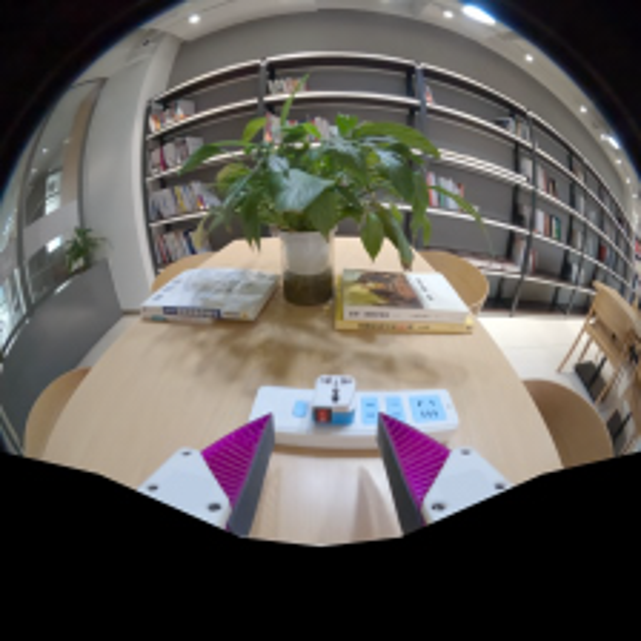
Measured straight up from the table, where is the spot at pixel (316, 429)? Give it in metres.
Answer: 0.028
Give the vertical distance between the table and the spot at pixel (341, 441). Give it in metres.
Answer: 0.016
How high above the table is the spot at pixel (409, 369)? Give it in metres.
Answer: 0.000
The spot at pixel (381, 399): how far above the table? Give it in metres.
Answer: 0.029
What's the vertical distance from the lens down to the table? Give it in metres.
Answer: 0.214
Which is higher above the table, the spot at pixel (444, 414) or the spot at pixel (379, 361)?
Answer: spot at pixel (444, 414)
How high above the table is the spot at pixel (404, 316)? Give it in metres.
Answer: 0.027
